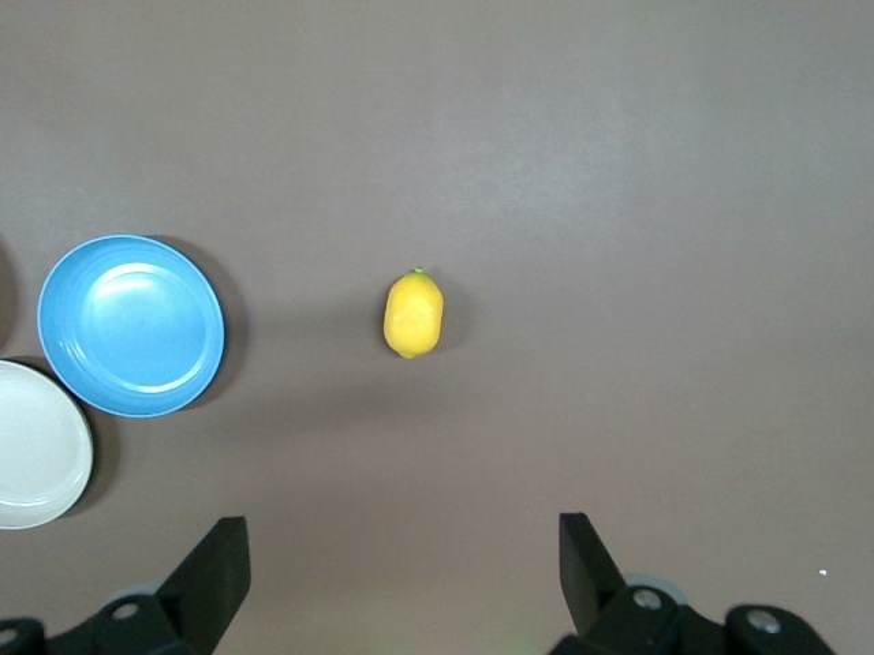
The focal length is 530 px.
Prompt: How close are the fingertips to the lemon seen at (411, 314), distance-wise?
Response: ~35.7 centimeters

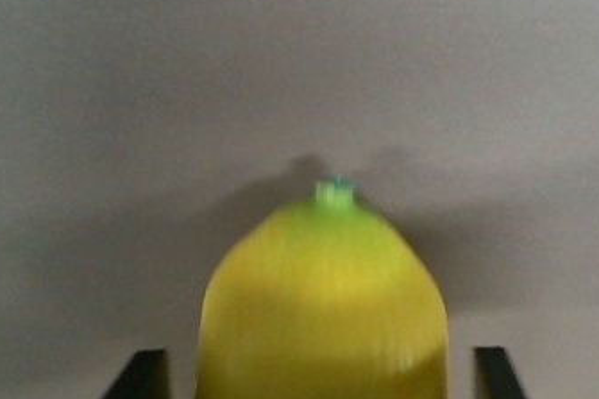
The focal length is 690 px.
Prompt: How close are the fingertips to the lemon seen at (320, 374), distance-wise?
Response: ~3.8 centimeters

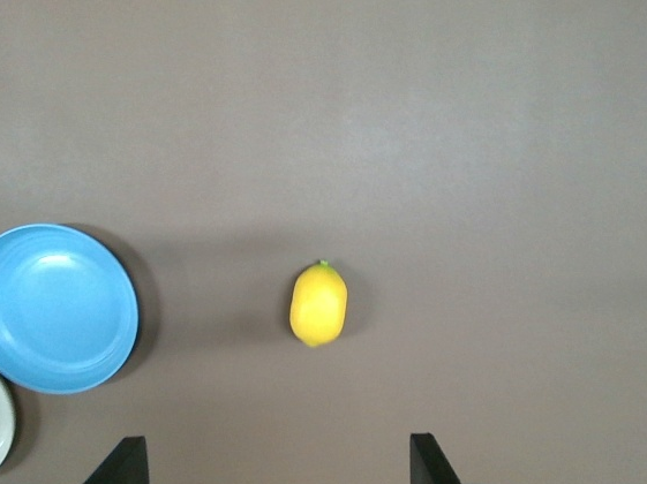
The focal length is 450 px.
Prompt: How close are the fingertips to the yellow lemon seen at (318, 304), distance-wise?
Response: ~28.7 centimeters

